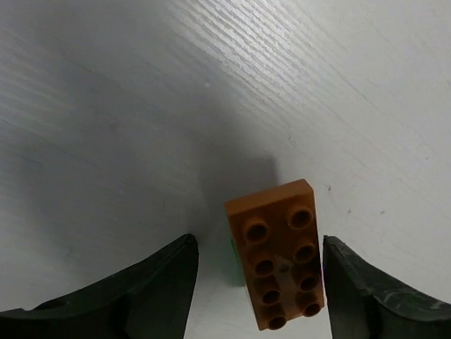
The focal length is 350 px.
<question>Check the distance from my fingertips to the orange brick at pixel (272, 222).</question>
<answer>I'd put it at 2.9 cm.</answer>
